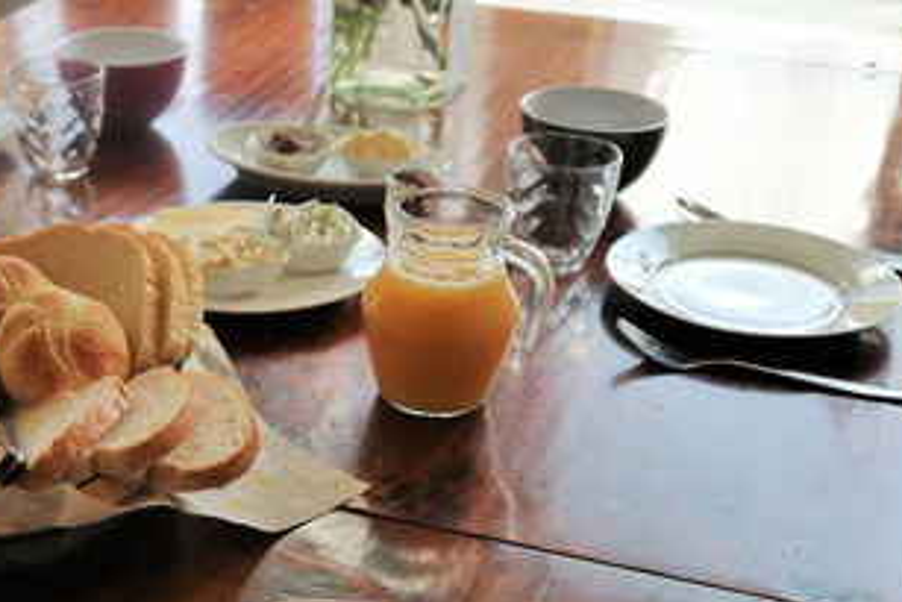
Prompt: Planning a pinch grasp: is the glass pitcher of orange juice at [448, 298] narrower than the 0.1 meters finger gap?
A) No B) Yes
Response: A)

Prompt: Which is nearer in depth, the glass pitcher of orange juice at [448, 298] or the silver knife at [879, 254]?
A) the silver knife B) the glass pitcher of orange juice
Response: B)

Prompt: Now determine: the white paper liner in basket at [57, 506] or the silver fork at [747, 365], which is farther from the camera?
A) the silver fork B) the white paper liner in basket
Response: A)

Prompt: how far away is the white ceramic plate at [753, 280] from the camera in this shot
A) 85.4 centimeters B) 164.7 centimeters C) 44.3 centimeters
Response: B)

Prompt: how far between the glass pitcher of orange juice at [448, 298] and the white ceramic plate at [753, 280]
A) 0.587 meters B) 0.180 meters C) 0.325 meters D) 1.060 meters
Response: C)

